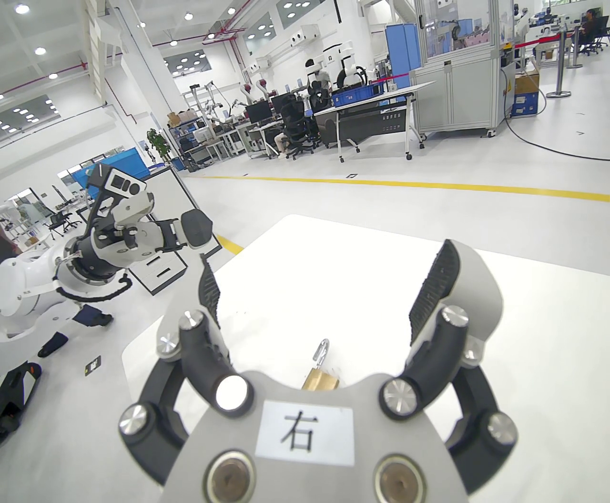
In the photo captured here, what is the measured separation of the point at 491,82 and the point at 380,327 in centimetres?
309.6

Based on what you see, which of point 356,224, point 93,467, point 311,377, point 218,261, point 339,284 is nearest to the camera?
point 311,377

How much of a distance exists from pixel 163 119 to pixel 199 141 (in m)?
0.923

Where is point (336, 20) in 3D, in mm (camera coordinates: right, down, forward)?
(630, -5471, 5307)

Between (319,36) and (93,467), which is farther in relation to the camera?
(319,36)

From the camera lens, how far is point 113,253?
26.1cm

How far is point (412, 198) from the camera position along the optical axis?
77.57 inches

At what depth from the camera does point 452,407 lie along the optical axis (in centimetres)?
25.0

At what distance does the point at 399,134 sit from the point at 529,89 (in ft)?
5.141

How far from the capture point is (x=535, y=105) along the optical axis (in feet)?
8.051

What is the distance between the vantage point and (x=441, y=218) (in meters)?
1.636

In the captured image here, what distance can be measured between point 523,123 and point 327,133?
2.710 meters

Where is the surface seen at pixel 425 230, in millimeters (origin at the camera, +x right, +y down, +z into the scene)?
(809, -87, 1599)

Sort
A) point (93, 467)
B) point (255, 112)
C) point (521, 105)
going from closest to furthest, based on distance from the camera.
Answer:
point (93, 467) → point (521, 105) → point (255, 112)

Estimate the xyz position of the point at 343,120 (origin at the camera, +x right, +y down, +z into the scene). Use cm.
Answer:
(47.5, -174.7, 322.9)

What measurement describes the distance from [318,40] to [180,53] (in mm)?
3571

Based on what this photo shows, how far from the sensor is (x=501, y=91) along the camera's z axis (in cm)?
225.8

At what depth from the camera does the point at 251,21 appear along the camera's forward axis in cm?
570.1

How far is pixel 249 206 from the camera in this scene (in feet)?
10.365

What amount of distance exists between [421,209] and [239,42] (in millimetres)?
7377

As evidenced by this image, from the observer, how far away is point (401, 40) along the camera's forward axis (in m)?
5.074

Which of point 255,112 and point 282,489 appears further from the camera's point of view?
point 255,112

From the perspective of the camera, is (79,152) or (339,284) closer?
(339,284)
